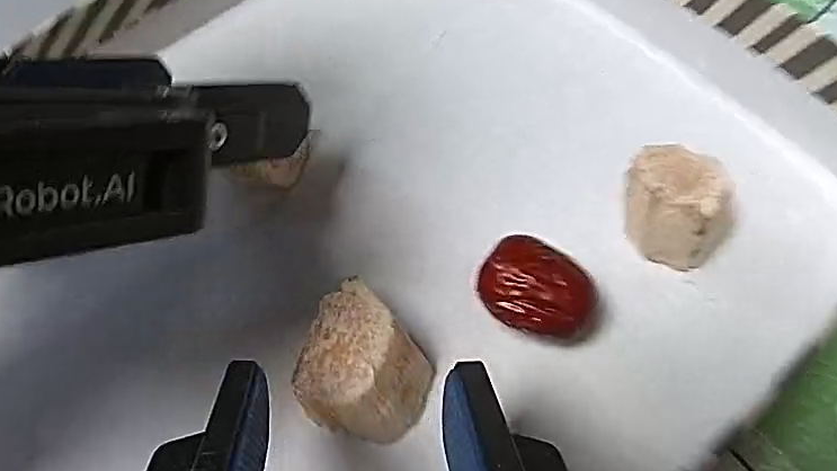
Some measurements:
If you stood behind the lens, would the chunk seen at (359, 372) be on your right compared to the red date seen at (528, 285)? No
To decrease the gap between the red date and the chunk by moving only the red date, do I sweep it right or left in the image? Left
